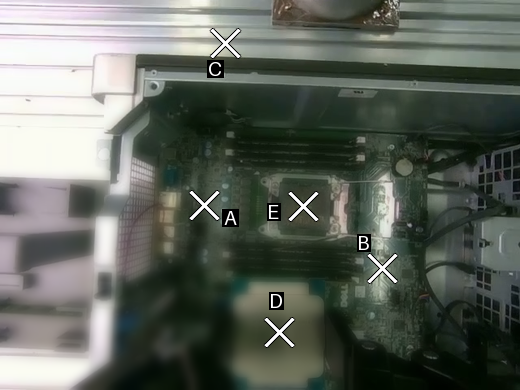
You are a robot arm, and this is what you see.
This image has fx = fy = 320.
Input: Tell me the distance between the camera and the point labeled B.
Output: The point labeled B sits 372 mm from the camera.
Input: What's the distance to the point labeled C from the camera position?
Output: The point labeled C appears at a camera distance of 410 mm.
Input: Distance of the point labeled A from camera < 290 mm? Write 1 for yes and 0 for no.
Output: 0
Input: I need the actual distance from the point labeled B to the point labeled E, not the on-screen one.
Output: The actual distance between the point labeled B and the point labeled E is close to 118 mm.
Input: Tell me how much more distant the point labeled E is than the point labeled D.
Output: Along the depth axis, the point labeled E lies beyond the point labeled D by 230 mm.
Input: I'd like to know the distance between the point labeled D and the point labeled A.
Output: distance from the point labeled D to the point labeled A is roughly 252 mm
